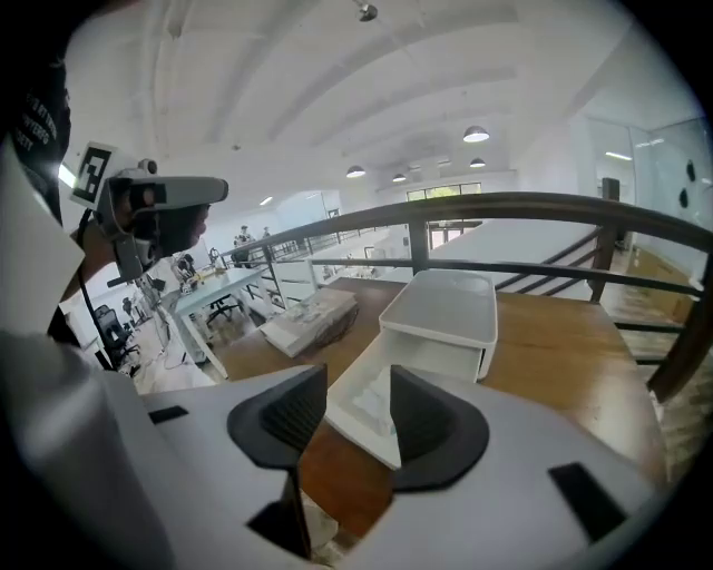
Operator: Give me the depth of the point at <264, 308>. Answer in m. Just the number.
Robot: 2.264
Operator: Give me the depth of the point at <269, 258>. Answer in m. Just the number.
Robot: 1.539
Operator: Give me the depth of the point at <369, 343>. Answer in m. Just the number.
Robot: 0.394
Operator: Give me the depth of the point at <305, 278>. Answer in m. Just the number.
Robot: 0.922
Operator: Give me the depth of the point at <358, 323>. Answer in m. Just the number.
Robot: 0.481
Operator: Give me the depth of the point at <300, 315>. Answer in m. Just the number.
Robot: 0.505
